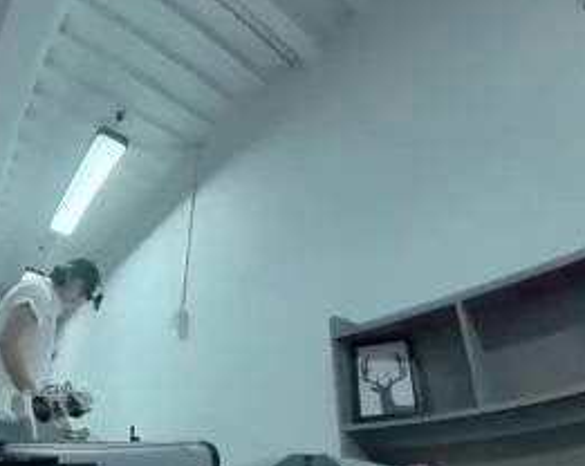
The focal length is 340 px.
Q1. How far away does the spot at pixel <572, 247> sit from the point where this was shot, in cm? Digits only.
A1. 60.6

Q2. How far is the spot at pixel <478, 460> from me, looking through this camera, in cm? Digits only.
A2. 53.7

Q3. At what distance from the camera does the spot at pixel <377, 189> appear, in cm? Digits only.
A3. 107.3

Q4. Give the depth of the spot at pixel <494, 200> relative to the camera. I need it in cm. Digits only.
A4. 78.3

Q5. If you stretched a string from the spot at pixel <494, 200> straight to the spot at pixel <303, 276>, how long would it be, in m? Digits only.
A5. 0.639

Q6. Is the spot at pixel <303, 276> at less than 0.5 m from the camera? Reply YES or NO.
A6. NO

